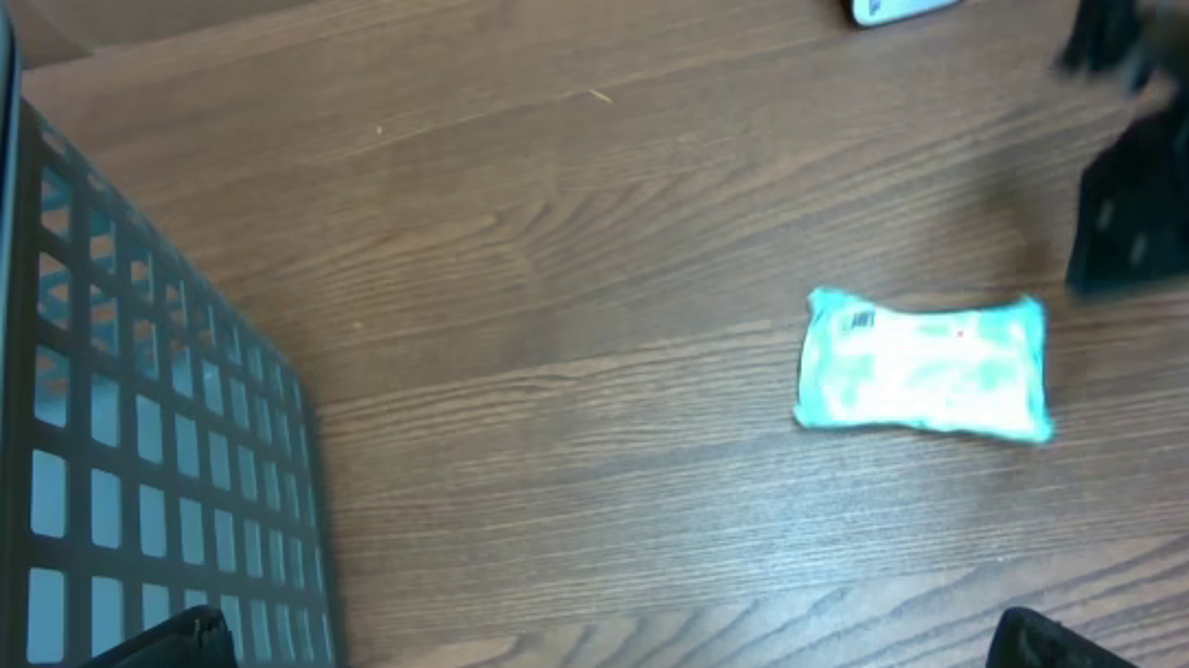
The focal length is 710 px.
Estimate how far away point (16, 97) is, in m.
0.223
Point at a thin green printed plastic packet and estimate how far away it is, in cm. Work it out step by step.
Position in the image: (929, 371)
Opposite edges: (802, 360), (1040, 370)
Apparent span = √((1040 - 802)² + (370 - 360)²) = 238 px
Real span ≈ 13.2 cm
Depth = focal length × real span / apparent span = 710 × 13.2 / 238 = 39.4 cm
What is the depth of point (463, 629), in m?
0.411
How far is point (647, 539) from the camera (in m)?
0.411
